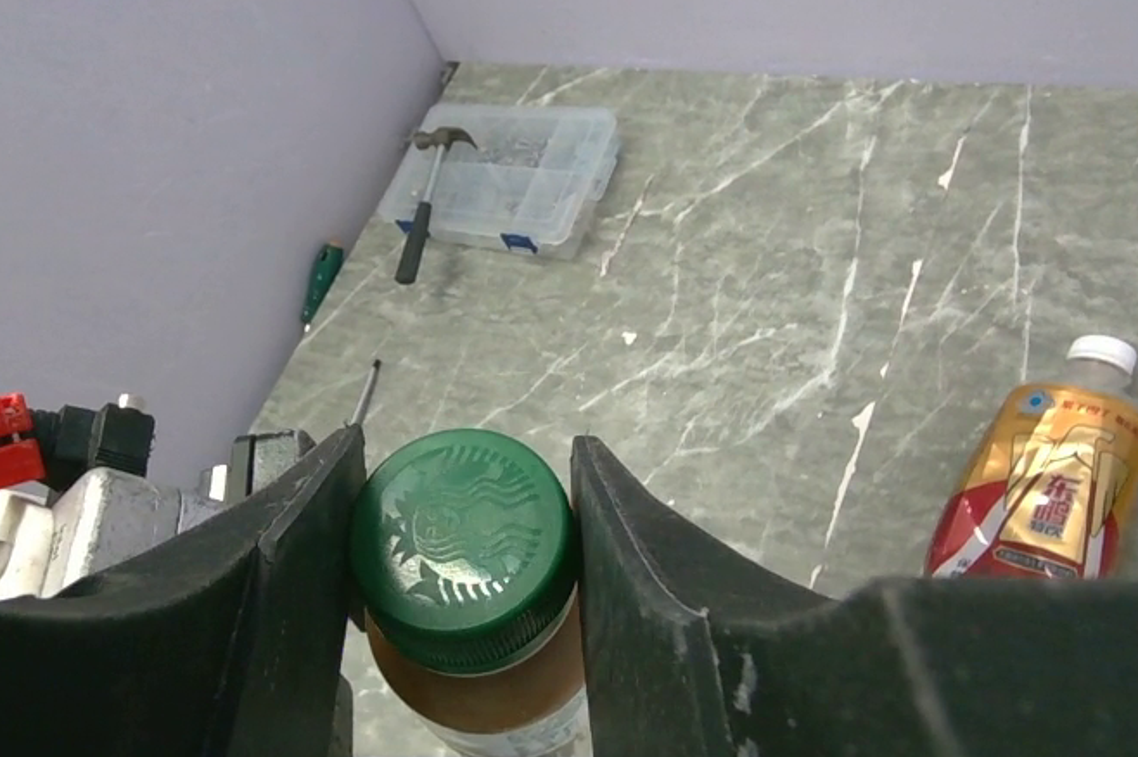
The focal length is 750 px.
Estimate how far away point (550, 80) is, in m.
0.757
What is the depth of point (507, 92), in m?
0.777
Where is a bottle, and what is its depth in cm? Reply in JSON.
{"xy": [1035, 521], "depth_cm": 37.6}
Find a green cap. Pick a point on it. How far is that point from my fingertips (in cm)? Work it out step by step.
Where the fingertips would meet: at (467, 448), depth ≈ 14.9 cm
Green cap: at (464, 534), depth ≈ 12.4 cm
Forward = object depth − fingertip depth = 12.4 − 14.9 = -2.5 cm
Right of the fingertips ≈ 0.0 cm
Down from the fingertips ≈ 1.1 cm
Distance = √(forward² + right² + down²) = √((-2.5)² + 0.0² + 1.1²) = 2.7 cm
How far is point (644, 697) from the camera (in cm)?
7.2
